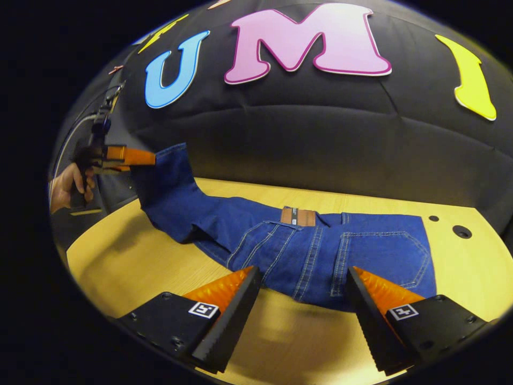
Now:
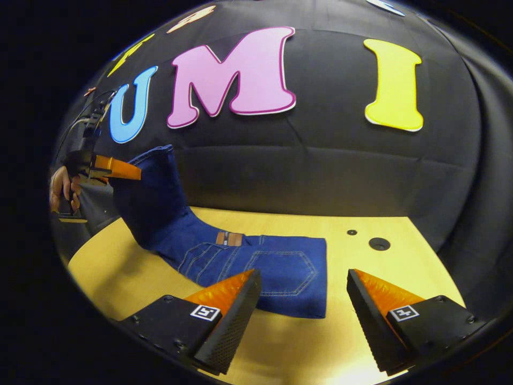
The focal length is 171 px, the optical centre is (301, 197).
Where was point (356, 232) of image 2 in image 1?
[437, 218]
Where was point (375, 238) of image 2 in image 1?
[457, 226]
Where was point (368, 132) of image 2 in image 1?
[458, 113]
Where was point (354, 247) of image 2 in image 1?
[441, 234]
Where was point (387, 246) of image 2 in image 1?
[469, 234]
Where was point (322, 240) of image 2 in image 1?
[419, 219]
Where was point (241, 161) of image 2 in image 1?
[321, 125]
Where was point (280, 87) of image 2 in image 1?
[374, 52]
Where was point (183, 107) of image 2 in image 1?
[248, 62]
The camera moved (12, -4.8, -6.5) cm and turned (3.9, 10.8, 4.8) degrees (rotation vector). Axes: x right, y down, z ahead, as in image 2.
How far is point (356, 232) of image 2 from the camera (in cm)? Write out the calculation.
Same point in image 1: (437, 218)
Lens distortion: too large to triangulate
Estimated depth ≈ 42.7 cm
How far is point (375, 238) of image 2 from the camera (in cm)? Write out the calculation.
Same point in image 1: (457, 226)
Lens distortion: too large to triangulate
Estimated depth ≈ 39.1 cm
